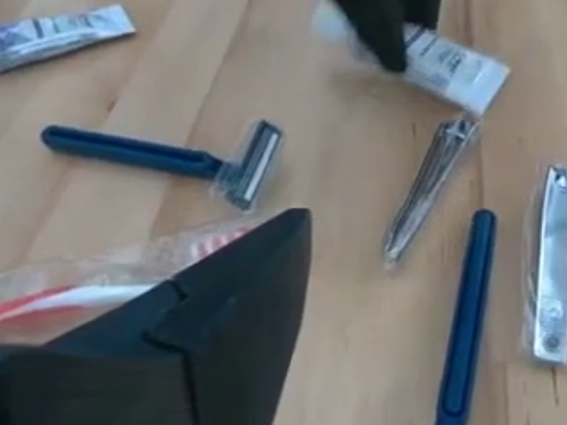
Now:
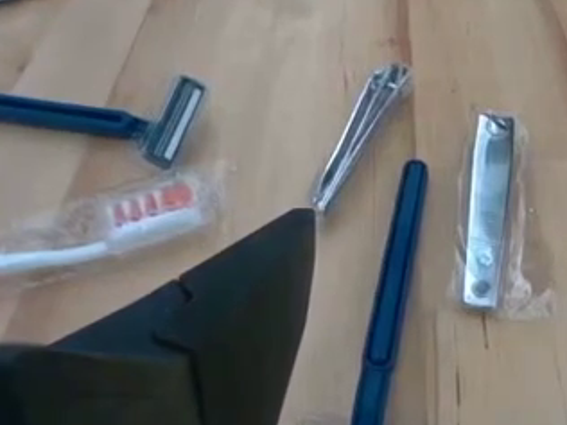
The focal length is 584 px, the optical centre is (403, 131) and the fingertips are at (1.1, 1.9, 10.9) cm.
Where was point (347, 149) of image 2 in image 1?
[418, 197]
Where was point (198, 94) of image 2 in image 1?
[275, 138]
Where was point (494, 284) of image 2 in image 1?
[564, 338]
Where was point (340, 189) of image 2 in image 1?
[412, 237]
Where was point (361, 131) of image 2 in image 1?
[432, 180]
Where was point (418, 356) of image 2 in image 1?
[489, 410]
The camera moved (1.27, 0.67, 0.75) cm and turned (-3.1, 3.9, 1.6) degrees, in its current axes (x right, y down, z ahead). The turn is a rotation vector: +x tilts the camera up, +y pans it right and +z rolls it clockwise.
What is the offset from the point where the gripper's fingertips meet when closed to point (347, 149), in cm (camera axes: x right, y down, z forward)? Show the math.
Same point in image 1: (418, 197)
Lens distortion: small
Corrected for the turn = (418, 197) rotated by (3.1, -3.9, -1.6) degrees = (380, 165)
Shift in x = 380 - 347 = 33 px
Pixels from centre = 380 - 403 = -23 px
Depth = (focal length * move right - pixels from centre * move ahead) / shift = (584 * 1.27 - (-23) * 0.75) / 33 = (741.68 - (-17.25)) / 33 = 758.93 / 33 = 23.0 cm
Right of the camera = (x - centre x) * depth / focal length = (347 - 403) * 23.0 / 584 = -2.2 cm
Down from the camera = (y - centre y) * depth / focal length = (149 - 131) * 23.0 / 584 = 0.7 cm
Offset = (right, down, depth) - fingertips = (-2.2, 0.7, 23.0) - (1.1, 1.9, 10.9) = (-3.3, -1.2, 12.1) cm
Would closing now pinch that exact spot? no
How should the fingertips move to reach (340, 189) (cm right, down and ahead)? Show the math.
Same point in image 1: (412, 237)
Lens distortion: small
Corrected for the turn = (412, 237) rotated by (3.1, -3.9, -1.6) degrees = (375, 205)
Shift in x = 375 - 340 = 35 px
Pixels from centre = 375 - 403 = -28 px
Depth = (focal length * move right - pixels from centre * move ahead) / shift = (584 * 1.27 - (-28) * 0.75) / 35 = (741.68 - (-21)) / 35 = 762.68 / 35 = 21.8 cm
Right of the camera = (x - centre x) * depth / focal length = (340 - 403) * 21.8 / 584 = -2.4 cm
Down from the camera = (y - centre y) * depth / focal length = (189 - 131) * 21.8 / 584 = 2.2 cm
Offset = (right, down, depth) - fingertips = (-2.4, 2.2, 21.8) - (1.1, 1.9, 10.9) = (-3.5, 0.3, 10.9) cm
Would closing now pinch that exact spot? no
